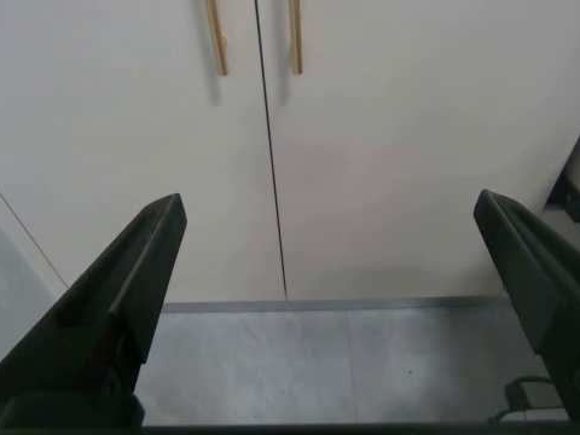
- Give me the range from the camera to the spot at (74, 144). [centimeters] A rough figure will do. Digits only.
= 50
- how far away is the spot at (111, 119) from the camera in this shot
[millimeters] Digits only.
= 473
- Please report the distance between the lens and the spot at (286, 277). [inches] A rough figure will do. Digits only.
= 26
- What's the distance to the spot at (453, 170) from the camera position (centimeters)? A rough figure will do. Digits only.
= 52
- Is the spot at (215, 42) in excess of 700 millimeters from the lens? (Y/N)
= N
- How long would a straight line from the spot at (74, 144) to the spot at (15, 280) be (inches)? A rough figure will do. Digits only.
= 11
